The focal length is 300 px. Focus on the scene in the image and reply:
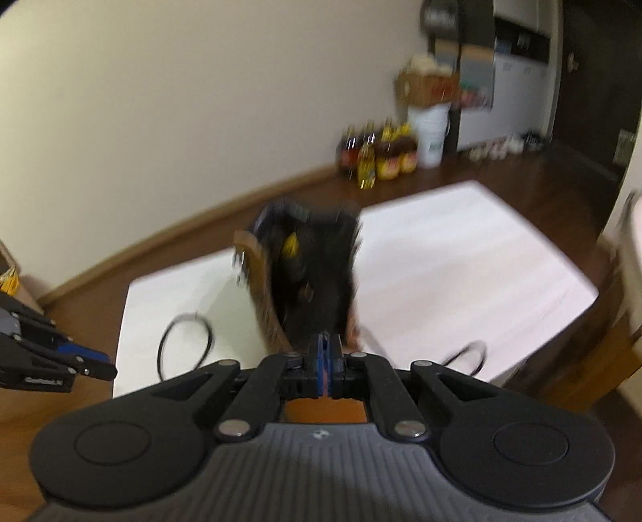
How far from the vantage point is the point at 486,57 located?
1501 millimetres

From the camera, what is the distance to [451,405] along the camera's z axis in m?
0.061

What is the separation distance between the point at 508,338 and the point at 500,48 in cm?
253.9

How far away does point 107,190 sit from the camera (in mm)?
1350

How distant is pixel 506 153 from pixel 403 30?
1326 mm

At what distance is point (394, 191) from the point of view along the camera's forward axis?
5.794ft

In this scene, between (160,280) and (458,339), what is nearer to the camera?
(458,339)

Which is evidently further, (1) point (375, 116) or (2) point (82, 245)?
(1) point (375, 116)

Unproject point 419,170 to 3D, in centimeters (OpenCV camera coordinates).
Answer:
(69.5, -72.2, 191.8)

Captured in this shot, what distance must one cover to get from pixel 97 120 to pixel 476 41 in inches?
100.29

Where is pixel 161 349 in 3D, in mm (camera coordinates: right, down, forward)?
(-242, 115, 394)

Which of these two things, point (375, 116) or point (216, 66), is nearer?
point (216, 66)

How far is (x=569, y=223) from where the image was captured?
1.360 meters

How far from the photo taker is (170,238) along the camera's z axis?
173.7cm

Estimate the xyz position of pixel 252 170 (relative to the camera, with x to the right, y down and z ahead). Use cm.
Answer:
(-42.2, -63.9, 173.7)

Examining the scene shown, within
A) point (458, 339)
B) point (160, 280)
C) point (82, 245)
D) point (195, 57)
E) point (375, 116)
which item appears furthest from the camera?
point (375, 116)

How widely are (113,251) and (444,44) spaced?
2780 millimetres

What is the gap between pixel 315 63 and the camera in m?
1.439

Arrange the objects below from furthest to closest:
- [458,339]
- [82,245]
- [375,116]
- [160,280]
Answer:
[375,116]
[82,245]
[160,280]
[458,339]

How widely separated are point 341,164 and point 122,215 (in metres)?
1.465

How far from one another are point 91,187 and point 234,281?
1510mm

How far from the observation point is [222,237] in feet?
5.460

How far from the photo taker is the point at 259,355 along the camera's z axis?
1.227 feet
